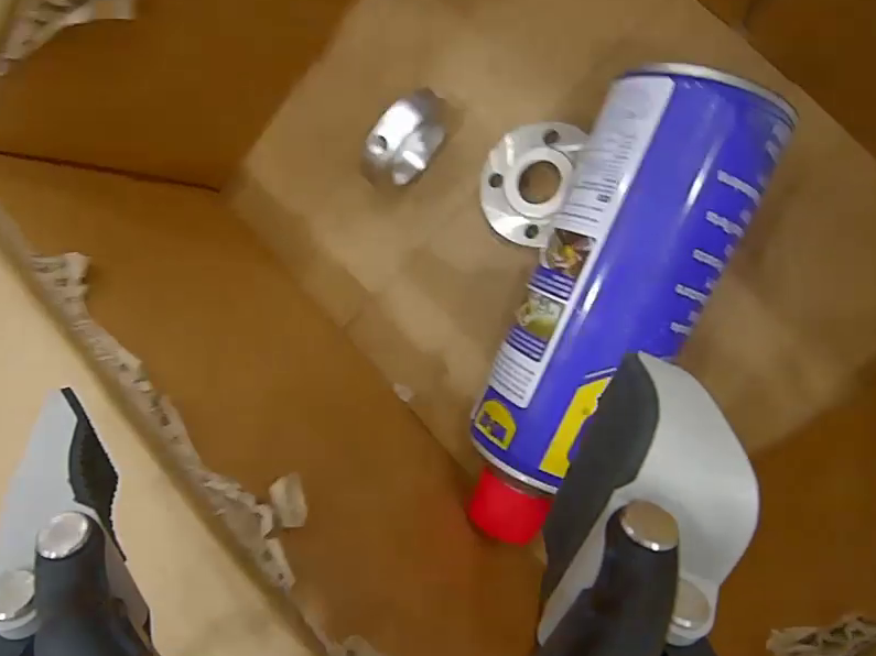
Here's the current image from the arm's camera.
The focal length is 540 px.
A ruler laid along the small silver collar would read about 0.049 m.
